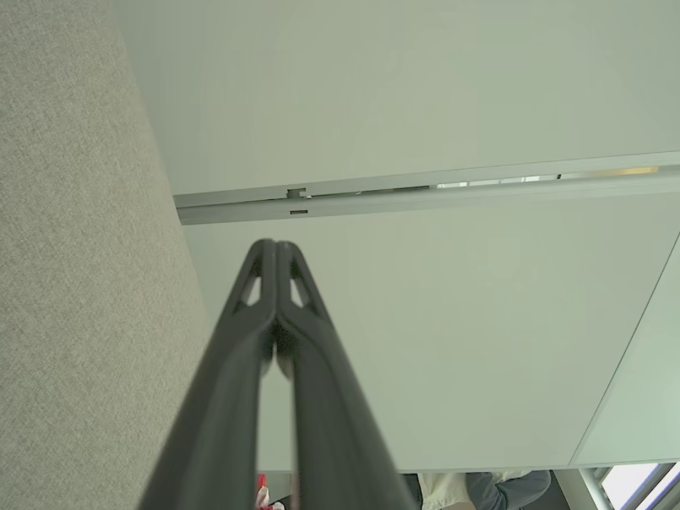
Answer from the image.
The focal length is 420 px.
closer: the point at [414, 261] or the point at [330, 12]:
The point at [330, 12]
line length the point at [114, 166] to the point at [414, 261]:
68.1 cm
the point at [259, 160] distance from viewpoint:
70.2 cm
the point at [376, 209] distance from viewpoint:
78.5 cm
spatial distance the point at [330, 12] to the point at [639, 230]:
69.3 cm
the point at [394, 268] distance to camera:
86.5 cm
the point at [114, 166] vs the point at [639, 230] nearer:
The point at [114, 166]
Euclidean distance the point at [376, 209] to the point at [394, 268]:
14.2 cm
